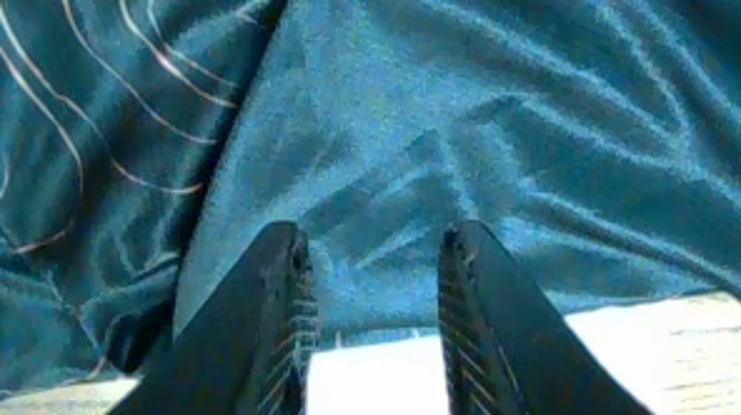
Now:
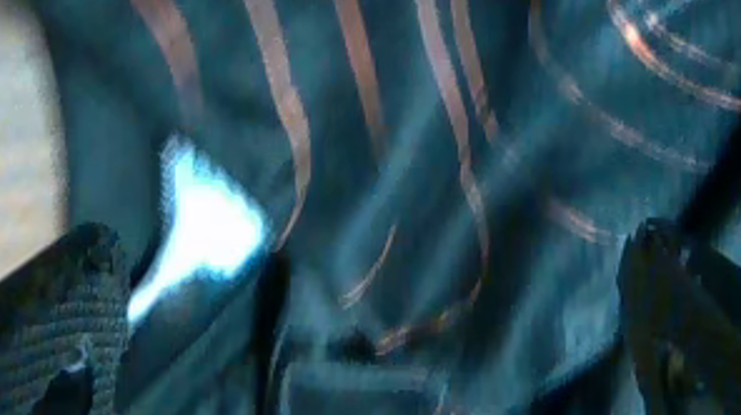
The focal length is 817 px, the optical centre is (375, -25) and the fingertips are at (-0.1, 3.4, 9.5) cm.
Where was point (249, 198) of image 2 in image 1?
out of view
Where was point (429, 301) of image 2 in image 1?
[44, 223]
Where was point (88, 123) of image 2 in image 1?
out of view
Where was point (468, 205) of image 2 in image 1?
[70, 153]
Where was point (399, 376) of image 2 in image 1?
[28, 275]
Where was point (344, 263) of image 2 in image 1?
out of view
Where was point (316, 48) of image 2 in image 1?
out of view
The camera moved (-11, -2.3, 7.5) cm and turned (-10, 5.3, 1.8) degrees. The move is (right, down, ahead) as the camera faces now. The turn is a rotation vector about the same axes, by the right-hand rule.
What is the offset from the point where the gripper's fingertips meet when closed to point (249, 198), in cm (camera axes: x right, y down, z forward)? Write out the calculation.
Match in image 1: out of view, so can't triangulate
Estimated depth ≈ 11.2 cm
Right of the camera = (x − centre x) × depth / focal length = (249 − 375) × 11.2 / 817 = -1.7 cm
Down from the camera = (y − centre y) × depth / focal length = (198 − (-25)) × 11.2 / 817 = 3.1 cm
From the fingertips = (right, down, depth) − fingertips = (-1.7, 3.1, 11.2) − (-0.1, 3.4, 9.5) = (-1.6, -0.3, 1.7) cm
Between the fingers? no
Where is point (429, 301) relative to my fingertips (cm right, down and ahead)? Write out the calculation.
Match in image 1: (44, 223)
Lens distortion: small
Corrected for the turn = (44, 223) rotated by (10, -5.3, -1.8) degrees = (-27, 92)
Parallax in x = -27 − 429 = -456 px
Pixels from centre = -27 − 375 = -402 px
Depth = (focal length × move right − pixels from centre × move ahead) / parallax = (817 × (-11) − (-402) × 7.5) / (-456) = (-8987 − (-3015)) / (-456) = -5972 / (-456) = 13.1 cm
Right of the camera = (x − centre x) × depth / focal length = (429 − 375) × 13.1 / 817 = 0.9 cm
Down from the camera = (y − centre y) × depth / focal length = (301 − (-25)) × 13.1 / 817 = 5.2 cm
From the fingertips = (right, down, depth) − fingertips = (0.9, 5.2, 13.1) − (-0.1, 3.4, 9.5) = (1.0, 1.8, 3.6) cm
Between the fingers? no
